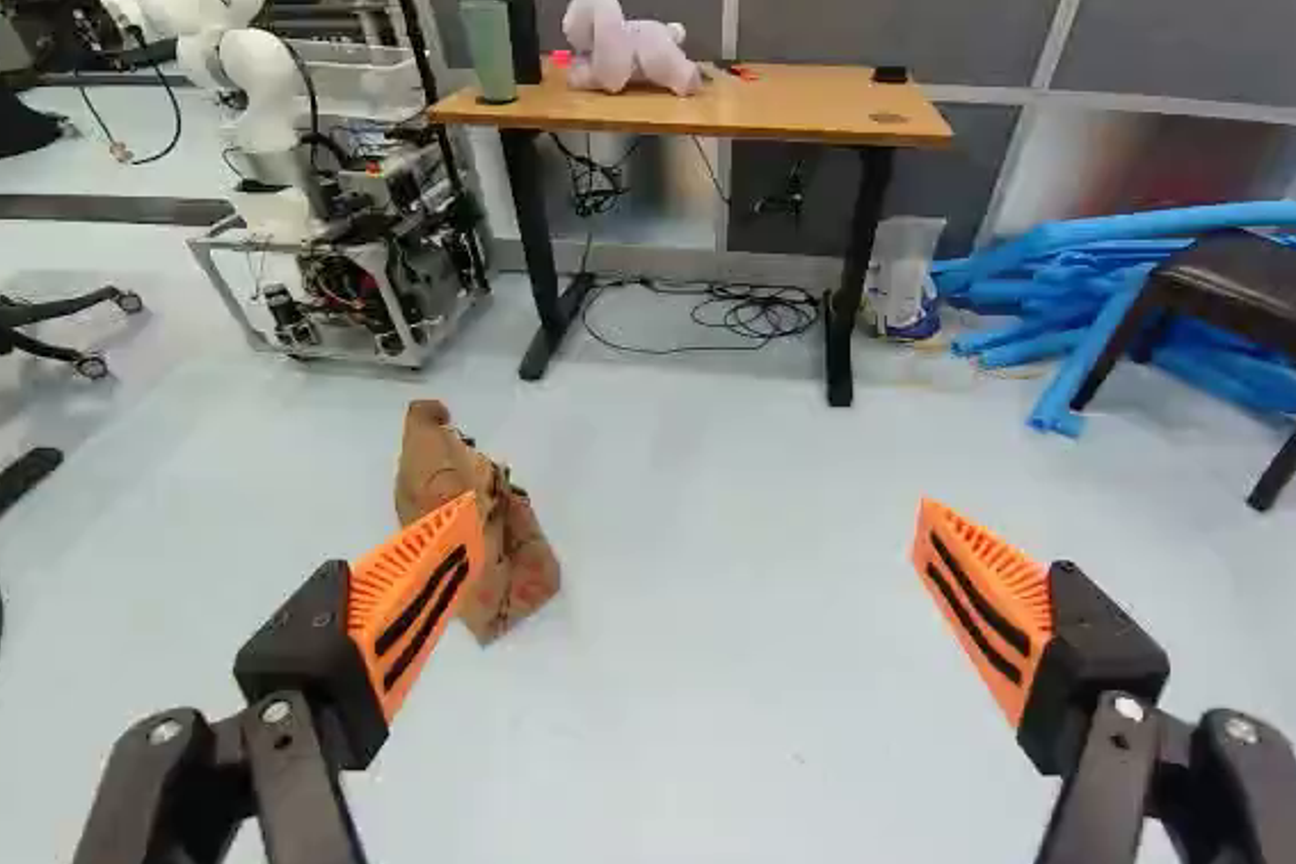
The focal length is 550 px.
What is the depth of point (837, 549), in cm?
115.3
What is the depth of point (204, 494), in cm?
124.0
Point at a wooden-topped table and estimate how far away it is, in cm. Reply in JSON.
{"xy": [805, 108], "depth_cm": 116.0}
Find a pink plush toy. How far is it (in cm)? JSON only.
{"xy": [625, 49], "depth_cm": 113.1}
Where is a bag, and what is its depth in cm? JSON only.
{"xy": [515, 558], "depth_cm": 91.7}
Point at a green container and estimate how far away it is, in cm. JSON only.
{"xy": [488, 53], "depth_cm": 107.1}
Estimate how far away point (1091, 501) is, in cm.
124.7
